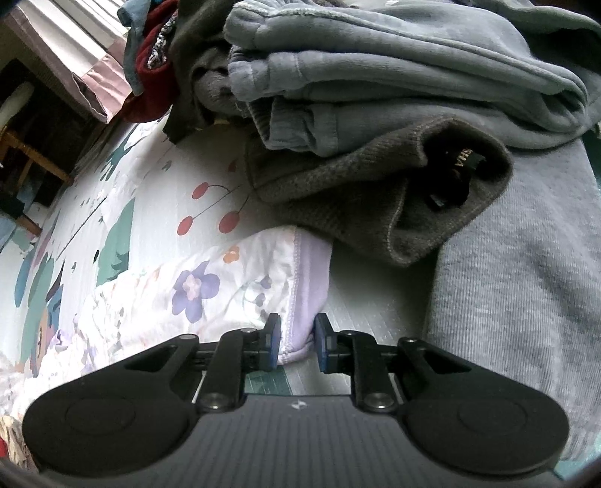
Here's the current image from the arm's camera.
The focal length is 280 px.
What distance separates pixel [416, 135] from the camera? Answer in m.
0.106 m
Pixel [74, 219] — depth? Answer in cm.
56.2 cm
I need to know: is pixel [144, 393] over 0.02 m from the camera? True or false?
true
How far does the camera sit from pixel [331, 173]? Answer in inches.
5.9 in
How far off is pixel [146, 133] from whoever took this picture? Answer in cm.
53.4 cm
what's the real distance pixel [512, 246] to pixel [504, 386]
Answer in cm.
8.4 cm
